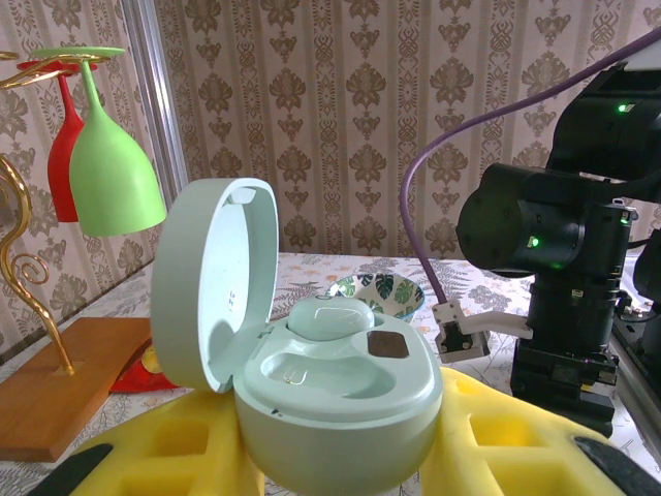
Which direction, left or right from the camera's perspective, does the lid travel if someone pushes it directly away from the seated earbud located at (317,317)? -> left
Someone meant to say 'the left one' of the seated earbud located at (317,317) and the lid, as the camera sees them, but said 'the right one' by mistake. Which did they intend, the lid or the seated earbud located at (317,317)? -> the lid
